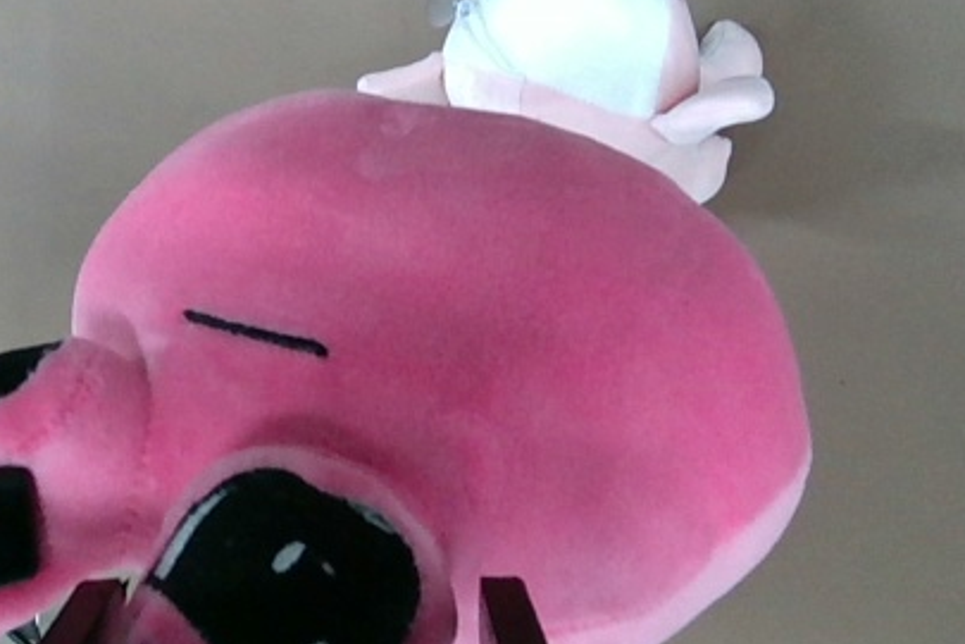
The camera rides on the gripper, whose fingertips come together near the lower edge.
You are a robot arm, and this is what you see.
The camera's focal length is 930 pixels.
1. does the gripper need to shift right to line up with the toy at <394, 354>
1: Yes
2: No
1
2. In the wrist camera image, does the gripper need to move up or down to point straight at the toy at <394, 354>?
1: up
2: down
1
